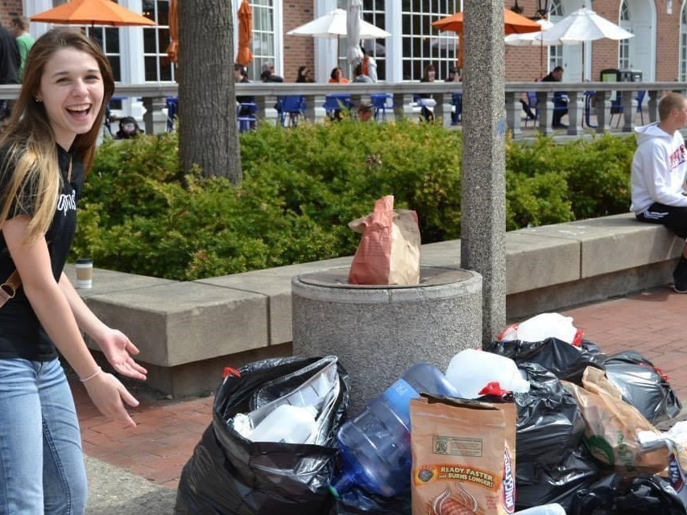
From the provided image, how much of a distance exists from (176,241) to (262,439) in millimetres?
3495

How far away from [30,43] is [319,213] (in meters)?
8.14

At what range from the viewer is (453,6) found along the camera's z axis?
87.7 feet

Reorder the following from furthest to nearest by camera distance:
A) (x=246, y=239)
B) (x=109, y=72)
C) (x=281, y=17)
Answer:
(x=281, y=17)
(x=246, y=239)
(x=109, y=72)

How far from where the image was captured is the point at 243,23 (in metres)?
19.0

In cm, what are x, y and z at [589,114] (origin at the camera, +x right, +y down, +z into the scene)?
(546, -317, 2362)

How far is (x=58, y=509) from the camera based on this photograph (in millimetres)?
2861

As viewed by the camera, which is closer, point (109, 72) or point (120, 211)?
point (109, 72)

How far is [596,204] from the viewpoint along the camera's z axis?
10.1 metres

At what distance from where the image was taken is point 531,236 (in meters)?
7.97

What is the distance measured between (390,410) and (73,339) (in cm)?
150

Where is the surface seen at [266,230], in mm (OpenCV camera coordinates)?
(-539, -190, 7483)

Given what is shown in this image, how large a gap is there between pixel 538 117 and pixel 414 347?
14.7 metres

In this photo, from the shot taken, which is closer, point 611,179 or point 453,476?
point 453,476

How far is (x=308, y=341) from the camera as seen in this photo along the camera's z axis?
14.9 ft

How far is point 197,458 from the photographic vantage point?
3.87m

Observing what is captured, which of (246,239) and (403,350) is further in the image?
(246,239)

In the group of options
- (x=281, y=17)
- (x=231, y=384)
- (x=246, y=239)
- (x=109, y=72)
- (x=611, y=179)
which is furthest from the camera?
(x=281, y=17)

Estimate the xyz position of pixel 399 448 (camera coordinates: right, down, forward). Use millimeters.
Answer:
(198, 682, 3795)

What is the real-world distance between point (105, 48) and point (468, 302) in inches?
637

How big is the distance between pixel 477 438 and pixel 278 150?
6238mm

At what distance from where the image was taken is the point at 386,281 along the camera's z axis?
14.6 feet

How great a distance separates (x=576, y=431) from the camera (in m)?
3.99
